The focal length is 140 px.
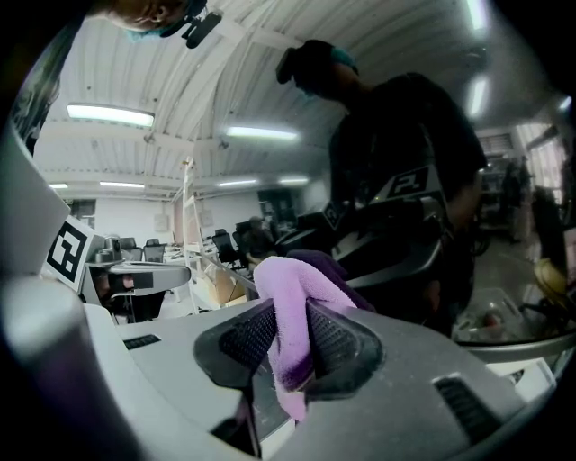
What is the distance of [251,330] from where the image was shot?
71mm

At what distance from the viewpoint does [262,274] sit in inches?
4.26

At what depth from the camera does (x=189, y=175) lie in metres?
1.327

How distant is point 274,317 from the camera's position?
9.6cm
